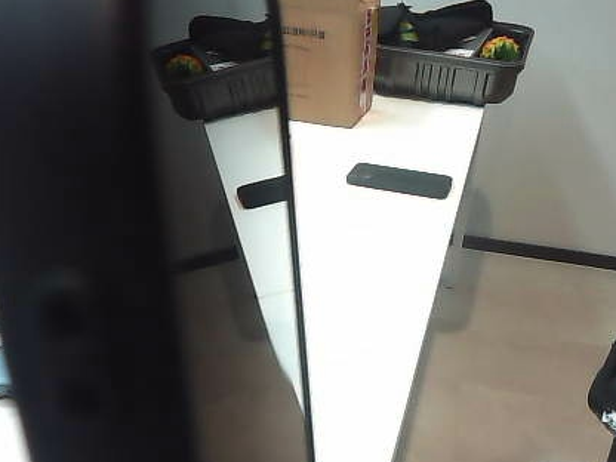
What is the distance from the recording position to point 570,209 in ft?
7.21

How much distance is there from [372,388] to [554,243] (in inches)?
71.43

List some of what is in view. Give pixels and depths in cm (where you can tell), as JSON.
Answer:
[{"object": "desk", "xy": [399, 212], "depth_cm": 99.2}, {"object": "black phone", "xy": [134, 301]}]

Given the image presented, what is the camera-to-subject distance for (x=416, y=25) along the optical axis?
5.437 feet

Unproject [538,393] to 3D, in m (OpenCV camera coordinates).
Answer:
(0.607, 0.428, 1.730)

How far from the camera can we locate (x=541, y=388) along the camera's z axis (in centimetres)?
175.0

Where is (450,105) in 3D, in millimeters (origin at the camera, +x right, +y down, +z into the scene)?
(320, -279, 1511)

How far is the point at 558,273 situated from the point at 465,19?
1.02m

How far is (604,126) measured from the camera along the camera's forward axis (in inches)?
80.55

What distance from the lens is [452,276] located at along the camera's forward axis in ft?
7.35

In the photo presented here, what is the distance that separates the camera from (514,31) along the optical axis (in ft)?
5.61

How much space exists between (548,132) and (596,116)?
142 mm

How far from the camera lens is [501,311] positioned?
208.3 cm

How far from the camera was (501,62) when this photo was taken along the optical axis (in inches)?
56.90

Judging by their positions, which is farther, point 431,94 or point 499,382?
point 499,382

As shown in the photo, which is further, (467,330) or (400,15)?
(467,330)

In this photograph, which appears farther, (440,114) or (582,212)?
(582,212)

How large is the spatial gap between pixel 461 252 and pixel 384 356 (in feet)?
5.96
